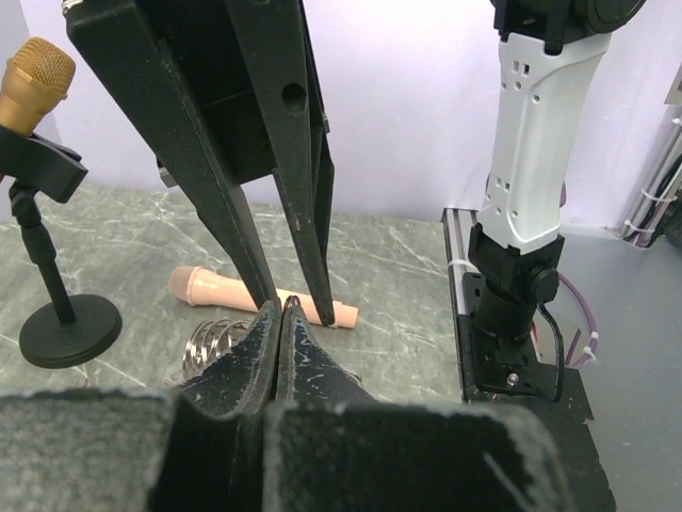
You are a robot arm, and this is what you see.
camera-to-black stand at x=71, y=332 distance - 0.497 metres.
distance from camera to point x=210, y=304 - 0.563 metres.
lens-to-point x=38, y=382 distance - 0.458 metres.
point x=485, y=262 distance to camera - 0.498 metres.
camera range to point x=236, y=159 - 0.165 metres.
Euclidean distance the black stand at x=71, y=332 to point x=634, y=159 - 0.824 metres.
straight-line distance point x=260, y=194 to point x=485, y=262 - 0.450 metres.
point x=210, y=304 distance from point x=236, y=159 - 0.429 metres.
